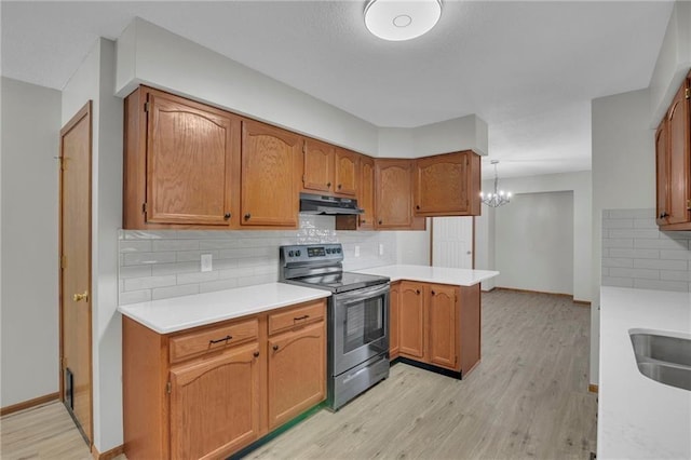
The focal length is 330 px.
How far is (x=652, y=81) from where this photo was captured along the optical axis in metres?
2.32

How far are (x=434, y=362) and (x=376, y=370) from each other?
644mm

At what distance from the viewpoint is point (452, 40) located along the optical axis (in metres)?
1.93

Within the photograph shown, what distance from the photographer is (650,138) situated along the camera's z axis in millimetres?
2520

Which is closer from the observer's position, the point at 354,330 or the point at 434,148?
the point at 354,330

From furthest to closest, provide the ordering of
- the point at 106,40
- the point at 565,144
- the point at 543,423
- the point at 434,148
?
the point at 565,144 → the point at 434,148 → the point at 543,423 → the point at 106,40

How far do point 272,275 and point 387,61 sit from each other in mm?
1848

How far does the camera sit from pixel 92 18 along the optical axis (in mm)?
1746

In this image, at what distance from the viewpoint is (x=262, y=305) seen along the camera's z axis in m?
2.04

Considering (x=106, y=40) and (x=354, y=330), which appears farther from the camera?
(x=354, y=330)

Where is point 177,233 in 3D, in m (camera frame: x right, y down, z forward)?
(-1.12, 0.03, 2.23)

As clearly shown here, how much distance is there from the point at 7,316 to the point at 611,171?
470 cm

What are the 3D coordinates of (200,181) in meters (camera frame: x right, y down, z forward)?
(-0.89, -0.30, 2.06)

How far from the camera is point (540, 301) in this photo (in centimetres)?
618

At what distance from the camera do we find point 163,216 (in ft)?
6.23

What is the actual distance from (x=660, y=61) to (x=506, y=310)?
4.31 m

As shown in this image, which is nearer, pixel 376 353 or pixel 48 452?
pixel 48 452

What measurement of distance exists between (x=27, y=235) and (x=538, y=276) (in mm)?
7738

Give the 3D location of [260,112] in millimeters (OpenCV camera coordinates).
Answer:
(-597, -826, 2359)

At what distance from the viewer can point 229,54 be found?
2.11 metres

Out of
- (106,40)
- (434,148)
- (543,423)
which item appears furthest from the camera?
(434,148)

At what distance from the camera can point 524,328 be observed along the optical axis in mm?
4559

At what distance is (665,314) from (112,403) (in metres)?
3.17
